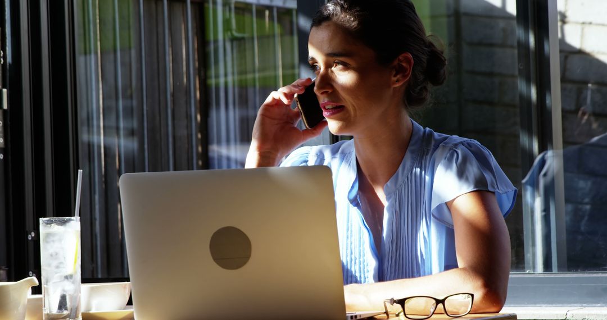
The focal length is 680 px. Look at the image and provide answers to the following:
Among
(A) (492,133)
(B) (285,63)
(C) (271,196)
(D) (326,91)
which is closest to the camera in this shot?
(C) (271,196)

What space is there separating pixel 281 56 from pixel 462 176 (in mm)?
1770

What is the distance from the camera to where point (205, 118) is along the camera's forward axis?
10.8 feet

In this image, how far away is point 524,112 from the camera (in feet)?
7.48

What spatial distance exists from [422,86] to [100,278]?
1.53 metres

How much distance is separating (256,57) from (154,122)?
56 cm

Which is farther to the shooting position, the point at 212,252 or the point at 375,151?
the point at 375,151

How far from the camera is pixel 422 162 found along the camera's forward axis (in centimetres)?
173

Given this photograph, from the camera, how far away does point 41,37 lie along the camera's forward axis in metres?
2.51

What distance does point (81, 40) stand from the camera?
2904mm

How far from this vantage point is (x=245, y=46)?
319 cm

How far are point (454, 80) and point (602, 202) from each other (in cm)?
62

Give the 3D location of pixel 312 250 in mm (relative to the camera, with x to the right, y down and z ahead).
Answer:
(13, 134, 1006)

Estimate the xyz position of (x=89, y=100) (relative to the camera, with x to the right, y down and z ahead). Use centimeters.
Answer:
(-90, -25, 288)

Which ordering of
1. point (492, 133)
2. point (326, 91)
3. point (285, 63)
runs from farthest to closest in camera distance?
point (285, 63), point (492, 133), point (326, 91)

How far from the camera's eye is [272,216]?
1011 mm

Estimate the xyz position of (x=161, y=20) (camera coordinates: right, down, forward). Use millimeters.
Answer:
(-681, -670, 3275)

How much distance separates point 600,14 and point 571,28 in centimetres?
10

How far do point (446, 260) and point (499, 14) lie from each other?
102cm

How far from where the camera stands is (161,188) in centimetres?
105

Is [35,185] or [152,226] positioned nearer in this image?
[152,226]

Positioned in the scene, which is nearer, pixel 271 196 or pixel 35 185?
pixel 271 196

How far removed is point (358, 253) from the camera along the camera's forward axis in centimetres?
176
